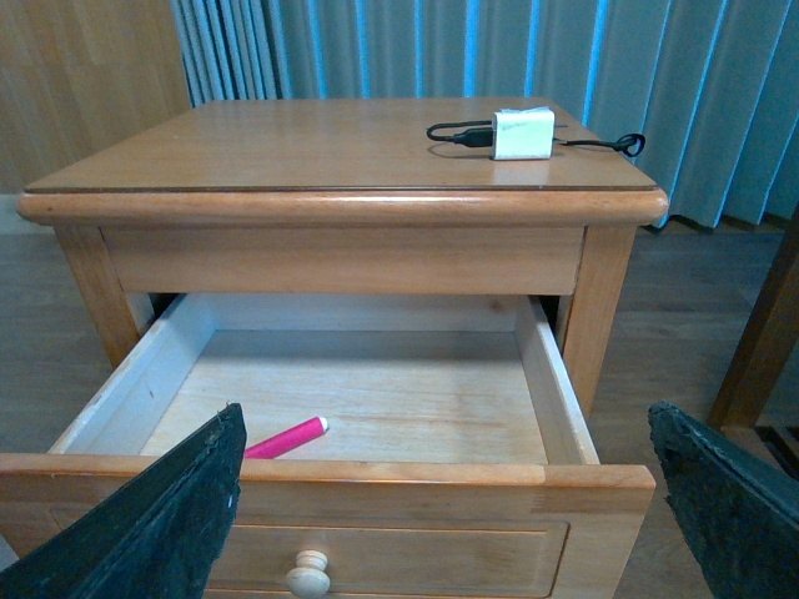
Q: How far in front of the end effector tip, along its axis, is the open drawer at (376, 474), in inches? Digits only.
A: 4.0
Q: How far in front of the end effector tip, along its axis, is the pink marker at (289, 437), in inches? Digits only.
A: 8.7
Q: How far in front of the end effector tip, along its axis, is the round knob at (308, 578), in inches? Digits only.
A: 3.4
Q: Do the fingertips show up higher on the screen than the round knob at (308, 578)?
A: yes
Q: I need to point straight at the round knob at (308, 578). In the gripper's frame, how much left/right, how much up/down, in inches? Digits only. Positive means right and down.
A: [-2.3, 7.9]
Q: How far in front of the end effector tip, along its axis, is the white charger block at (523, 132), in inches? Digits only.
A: 13.6
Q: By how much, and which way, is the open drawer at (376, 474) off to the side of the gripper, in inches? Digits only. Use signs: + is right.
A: -0.8
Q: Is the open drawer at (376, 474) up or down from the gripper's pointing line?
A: down
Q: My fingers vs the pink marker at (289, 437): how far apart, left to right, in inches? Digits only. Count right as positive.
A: -3.9
